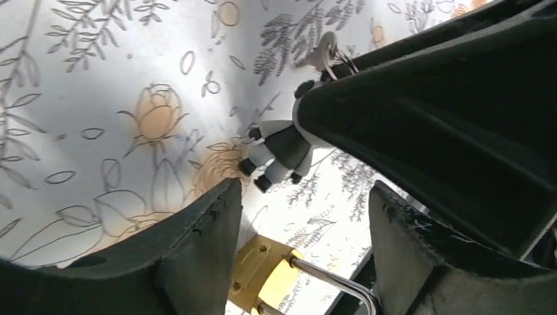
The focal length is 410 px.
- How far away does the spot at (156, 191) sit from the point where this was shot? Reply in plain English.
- Roughly 14.6 centimeters.
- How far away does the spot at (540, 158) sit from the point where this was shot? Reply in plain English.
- Roughly 10.3 centimeters.
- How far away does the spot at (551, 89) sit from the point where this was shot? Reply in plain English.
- Roughly 9.6 centimeters.
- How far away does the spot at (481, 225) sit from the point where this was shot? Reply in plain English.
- Roughly 11.3 centimeters.
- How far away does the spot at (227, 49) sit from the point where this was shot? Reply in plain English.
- Roughly 15.4 centimeters.
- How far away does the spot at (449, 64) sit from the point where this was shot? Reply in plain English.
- Roughly 10.5 centimeters.
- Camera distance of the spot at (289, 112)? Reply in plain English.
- Its depth is about 18.3 centimeters.
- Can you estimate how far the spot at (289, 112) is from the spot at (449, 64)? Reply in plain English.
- Somewhere around 8.8 centimeters.
